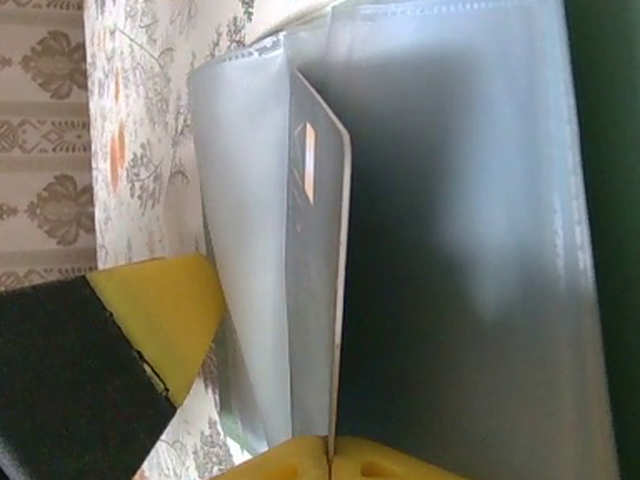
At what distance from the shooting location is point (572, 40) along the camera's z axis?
2.75 inches

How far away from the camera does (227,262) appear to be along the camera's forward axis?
17.1cm

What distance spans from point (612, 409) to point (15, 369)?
111 mm

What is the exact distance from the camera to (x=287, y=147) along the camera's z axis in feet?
0.458

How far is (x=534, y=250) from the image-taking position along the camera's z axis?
7.4 cm

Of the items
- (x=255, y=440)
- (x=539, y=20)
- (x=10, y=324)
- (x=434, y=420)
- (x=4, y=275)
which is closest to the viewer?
(x=539, y=20)

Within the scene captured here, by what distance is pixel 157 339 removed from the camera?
0.477 feet

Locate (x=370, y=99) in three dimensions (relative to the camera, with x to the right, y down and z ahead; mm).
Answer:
(8, -23, 106)

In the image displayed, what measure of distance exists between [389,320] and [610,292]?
0.142 ft

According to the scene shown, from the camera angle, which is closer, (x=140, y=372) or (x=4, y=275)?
(x=140, y=372)

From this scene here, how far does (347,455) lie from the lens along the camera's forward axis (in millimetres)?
84

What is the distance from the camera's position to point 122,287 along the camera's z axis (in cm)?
14.3

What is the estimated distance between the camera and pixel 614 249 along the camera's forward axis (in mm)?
67

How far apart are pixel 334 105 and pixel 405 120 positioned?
0.024 metres

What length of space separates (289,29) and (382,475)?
9.6cm

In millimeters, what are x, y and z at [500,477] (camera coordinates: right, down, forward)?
(23, 30, 83)

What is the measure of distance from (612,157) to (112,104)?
39.9 cm

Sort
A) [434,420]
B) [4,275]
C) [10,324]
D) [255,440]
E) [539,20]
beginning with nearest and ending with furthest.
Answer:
1. [539,20]
2. [434,420]
3. [10,324]
4. [255,440]
5. [4,275]

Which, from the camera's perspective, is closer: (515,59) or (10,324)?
(515,59)

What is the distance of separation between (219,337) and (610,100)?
0.152m

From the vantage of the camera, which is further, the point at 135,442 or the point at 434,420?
the point at 135,442

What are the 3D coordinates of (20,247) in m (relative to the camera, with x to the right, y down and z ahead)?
(-0.276, 0.007, 0.599)

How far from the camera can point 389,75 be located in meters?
0.100
